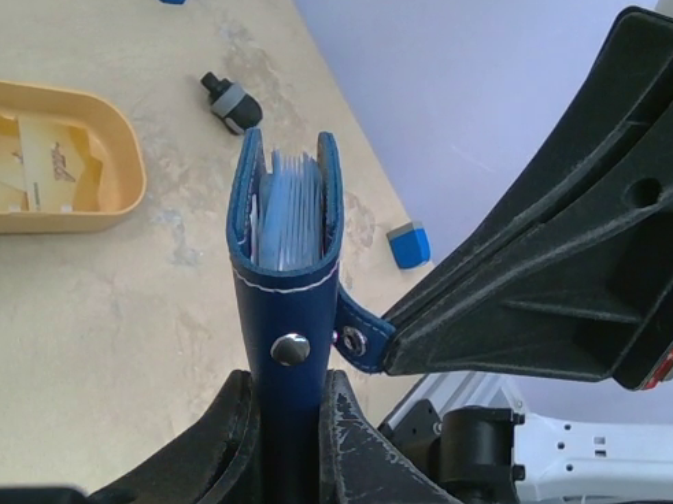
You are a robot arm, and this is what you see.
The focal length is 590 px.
Tell me how far it is between the spot at (40, 392) and the spot at (352, 162). In centimeters, please.
Answer:
46.6 centimetres
Say the depth of the spot at (26, 326). In centimeters, please.
Answer:
40.0 centimetres
Is it the case that the spot at (135, 95) is closer to the camera than the spot at (352, 162)? Return a boolean.
Answer:
True
Is the spot at (529, 139) in front of the spot at (40, 392), as seen from the camera? Return a boolean.
Answer:
False
When you look at this photo, can you tell me which of the two, the spot at (503, 136) or the spot at (528, 266), is positioned farther away from the camera that took it?
Answer:
The spot at (503, 136)
